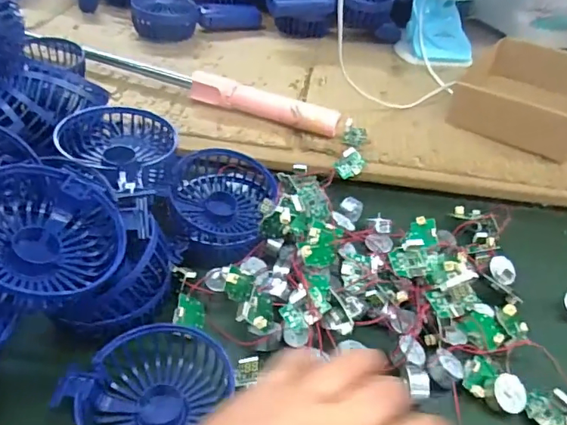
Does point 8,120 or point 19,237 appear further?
point 8,120

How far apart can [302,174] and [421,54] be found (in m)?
0.32

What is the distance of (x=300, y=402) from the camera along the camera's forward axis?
7.99 inches

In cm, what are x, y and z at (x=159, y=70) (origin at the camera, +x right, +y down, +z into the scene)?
(-15.1, -17.2, 59.6)

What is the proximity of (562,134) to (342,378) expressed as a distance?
407 mm

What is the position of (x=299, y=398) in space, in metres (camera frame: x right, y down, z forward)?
(0.007, 0.077, 0.205)

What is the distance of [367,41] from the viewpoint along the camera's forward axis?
73.2 centimetres

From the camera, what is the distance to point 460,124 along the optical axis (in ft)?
1.82

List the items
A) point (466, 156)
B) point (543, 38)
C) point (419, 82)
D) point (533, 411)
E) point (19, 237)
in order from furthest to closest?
point (543, 38) → point (419, 82) → point (466, 156) → point (533, 411) → point (19, 237)

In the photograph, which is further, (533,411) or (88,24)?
(88,24)

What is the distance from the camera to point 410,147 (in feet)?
1.72

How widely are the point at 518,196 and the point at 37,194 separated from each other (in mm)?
423

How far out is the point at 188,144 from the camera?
50.0cm

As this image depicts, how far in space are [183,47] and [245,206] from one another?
336 millimetres

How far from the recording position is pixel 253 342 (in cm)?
35.0

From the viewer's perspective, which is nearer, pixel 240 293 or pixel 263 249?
pixel 240 293

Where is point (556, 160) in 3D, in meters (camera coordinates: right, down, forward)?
(0.285, -0.054, 0.512)

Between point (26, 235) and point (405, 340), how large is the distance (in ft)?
0.84

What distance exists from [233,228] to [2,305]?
0.613 feet

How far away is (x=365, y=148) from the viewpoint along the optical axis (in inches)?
20.22

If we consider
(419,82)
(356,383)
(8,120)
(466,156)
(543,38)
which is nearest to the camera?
(356,383)

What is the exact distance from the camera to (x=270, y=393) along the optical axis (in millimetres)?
209

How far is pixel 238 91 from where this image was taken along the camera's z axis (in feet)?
1.72
